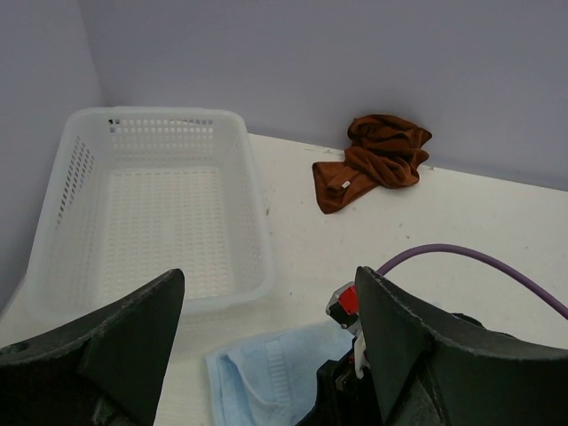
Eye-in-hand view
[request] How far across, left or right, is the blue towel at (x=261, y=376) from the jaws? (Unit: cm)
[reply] Just about 2.7 cm left.
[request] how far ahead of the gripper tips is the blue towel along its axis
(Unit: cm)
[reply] I'd say 5.5 cm.
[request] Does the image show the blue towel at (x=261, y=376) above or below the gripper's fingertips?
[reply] The blue towel at (x=261, y=376) appears below the gripper's fingertips in the image.
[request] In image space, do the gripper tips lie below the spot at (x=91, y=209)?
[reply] Yes.
